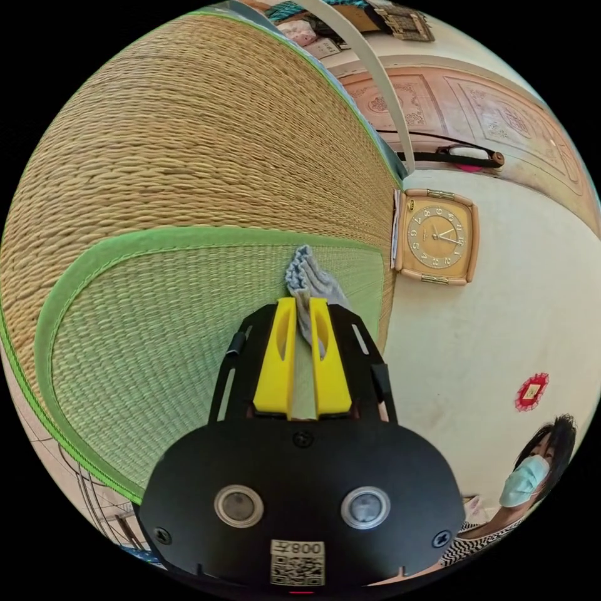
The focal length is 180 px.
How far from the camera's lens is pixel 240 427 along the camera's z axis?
49 millimetres

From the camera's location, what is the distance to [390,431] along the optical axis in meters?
0.05

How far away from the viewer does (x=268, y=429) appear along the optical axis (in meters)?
0.05

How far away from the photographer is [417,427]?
91.8 centimetres
